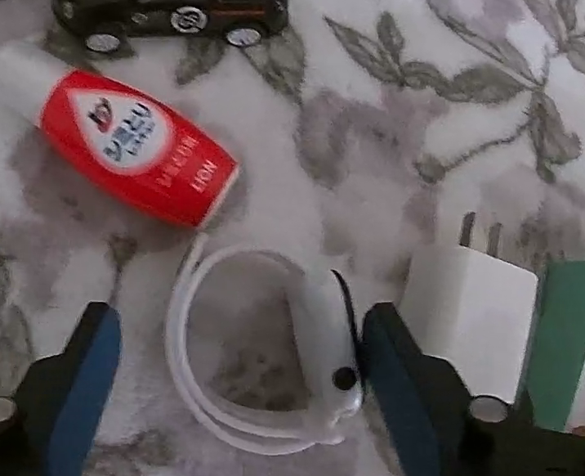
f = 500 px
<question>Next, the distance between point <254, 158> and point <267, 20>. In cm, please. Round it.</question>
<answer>about 4 cm</answer>
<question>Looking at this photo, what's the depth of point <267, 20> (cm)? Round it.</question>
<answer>about 14 cm</answer>
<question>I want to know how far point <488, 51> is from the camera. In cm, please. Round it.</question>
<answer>about 18 cm</answer>
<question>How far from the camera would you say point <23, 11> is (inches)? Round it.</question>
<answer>about 5 in</answer>
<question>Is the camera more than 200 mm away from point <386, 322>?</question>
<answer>no</answer>
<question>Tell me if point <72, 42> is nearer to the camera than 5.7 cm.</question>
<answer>no</answer>
